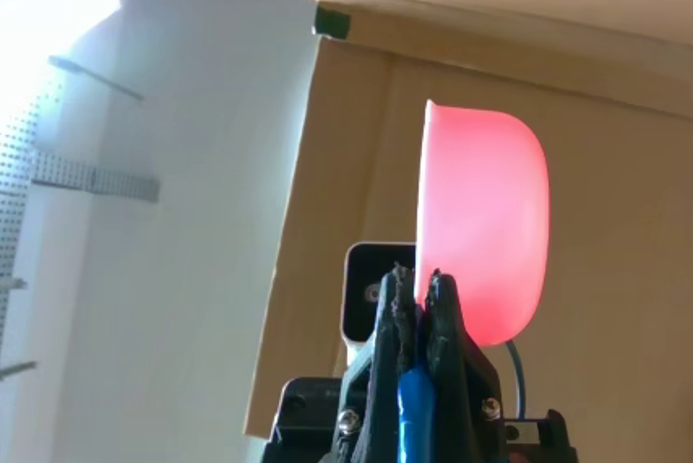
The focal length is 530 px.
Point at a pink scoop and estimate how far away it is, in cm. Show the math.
Position in the image: (484, 203)
Edges: (476, 341), (488, 111)
Apparent size = sqrt((488 - 476)**2 + (341 - 111)**2) = 230 px
Actual size ~ 6.2 cm
Distance = focal length * actual size / apparent size = 530 * 6.2 / 230 = 14.3 cm
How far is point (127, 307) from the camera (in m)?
2.18
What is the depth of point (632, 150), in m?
0.83
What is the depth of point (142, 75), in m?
2.18
